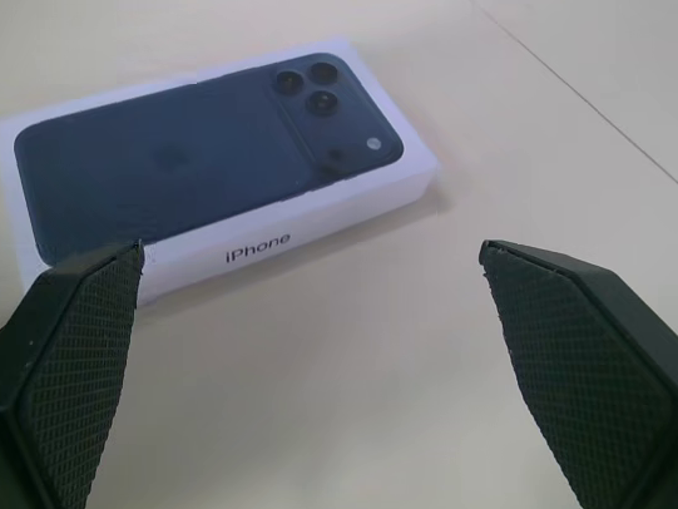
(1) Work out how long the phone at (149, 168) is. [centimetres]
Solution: 15.7 centimetres
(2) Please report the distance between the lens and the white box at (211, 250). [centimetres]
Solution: 18.8 centimetres
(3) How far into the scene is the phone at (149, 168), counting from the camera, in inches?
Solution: 8.0 inches
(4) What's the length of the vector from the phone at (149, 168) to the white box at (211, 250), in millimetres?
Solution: 45 millimetres
